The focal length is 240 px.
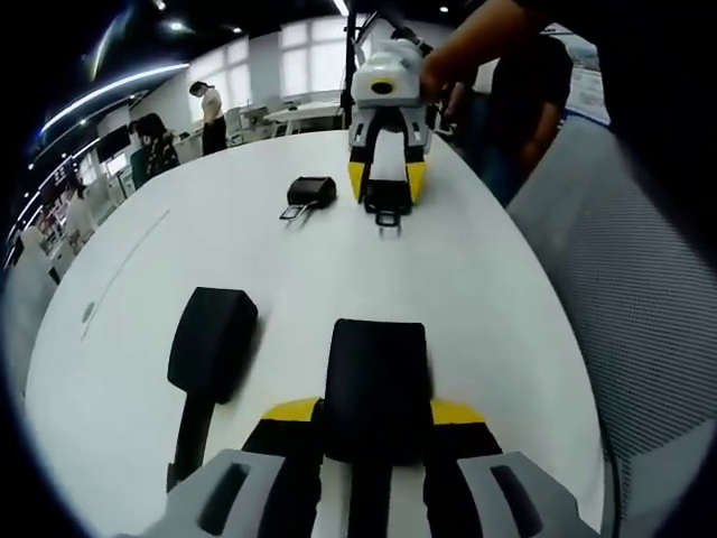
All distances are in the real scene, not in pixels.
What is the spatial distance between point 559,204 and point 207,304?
1.195ft

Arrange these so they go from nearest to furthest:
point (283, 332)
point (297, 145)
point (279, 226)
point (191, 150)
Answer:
point (283, 332)
point (279, 226)
point (297, 145)
point (191, 150)

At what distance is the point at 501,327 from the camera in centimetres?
15.8

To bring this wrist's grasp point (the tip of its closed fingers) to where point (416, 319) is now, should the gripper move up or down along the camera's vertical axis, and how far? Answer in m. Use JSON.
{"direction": "up", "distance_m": 0.036}

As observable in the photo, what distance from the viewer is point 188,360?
0.111 m

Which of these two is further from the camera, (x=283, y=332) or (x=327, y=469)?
(x=283, y=332)

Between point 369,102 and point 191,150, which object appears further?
point 191,150

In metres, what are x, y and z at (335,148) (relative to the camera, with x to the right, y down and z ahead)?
(-0.077, -0.304, 0.450)

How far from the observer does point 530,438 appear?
101 mm

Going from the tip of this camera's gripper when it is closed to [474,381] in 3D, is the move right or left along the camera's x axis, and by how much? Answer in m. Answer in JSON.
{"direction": "right", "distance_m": 0.062}

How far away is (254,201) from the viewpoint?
292 millimetres

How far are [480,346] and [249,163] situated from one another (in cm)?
55.6

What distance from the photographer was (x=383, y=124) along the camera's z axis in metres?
0.268

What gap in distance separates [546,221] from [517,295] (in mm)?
135

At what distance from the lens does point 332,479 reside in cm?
9.5

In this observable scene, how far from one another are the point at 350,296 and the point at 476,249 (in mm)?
135

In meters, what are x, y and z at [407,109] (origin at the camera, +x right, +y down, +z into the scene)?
(0.044, -0.218, 0.227)

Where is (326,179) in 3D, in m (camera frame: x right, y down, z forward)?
(-0.053, -0.129, 0.259)

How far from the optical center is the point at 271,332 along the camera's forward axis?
157mm

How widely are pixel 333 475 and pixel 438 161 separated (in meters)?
0.478

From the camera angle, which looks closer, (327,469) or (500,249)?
(327,469)

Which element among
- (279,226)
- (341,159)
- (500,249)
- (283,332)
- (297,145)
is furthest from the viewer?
(297,145)

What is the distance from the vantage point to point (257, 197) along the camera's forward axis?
0.980 feet

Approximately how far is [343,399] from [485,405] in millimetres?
89

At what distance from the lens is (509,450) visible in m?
0.099

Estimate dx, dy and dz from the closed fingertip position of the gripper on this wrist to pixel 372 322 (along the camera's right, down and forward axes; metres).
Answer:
(-0.003, -0.041, 0.004)

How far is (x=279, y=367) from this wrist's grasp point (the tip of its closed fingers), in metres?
0.067
